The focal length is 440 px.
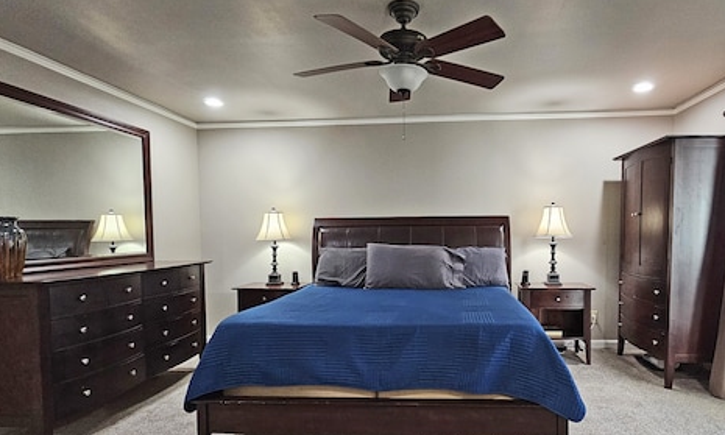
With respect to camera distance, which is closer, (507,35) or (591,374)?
(507,35)

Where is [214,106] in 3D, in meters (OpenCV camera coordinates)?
(-1.40, -1.06, 4.55)

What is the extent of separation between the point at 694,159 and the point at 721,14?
118 cm

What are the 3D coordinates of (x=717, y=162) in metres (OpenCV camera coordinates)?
(2.73, -0.42, 3.07)

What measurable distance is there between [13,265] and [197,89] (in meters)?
1.93

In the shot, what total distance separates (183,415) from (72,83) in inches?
103

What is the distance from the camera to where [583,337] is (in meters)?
3.91

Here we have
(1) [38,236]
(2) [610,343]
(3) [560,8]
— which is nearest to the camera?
(3) [560,8]

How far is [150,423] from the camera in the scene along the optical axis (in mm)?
3031

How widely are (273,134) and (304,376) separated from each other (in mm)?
3337

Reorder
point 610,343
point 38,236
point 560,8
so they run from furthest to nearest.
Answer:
point 610,343 → point 38,236 → point 560,8

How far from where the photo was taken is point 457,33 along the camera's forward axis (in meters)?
2.11

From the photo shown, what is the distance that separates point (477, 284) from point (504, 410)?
6.08 ft

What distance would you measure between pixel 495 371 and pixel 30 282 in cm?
258

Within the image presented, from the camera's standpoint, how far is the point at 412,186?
15.7 feet

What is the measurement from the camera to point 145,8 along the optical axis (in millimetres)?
2586

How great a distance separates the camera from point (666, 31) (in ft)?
8.38

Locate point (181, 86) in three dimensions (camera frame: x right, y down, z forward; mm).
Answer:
(-1472, -1078, 3940)

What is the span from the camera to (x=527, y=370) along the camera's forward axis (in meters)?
2.16

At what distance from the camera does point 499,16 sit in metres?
2.47

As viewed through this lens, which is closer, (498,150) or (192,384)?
(192,384)

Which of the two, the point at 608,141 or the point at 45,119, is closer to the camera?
the point at 45,119

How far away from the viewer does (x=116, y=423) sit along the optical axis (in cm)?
306
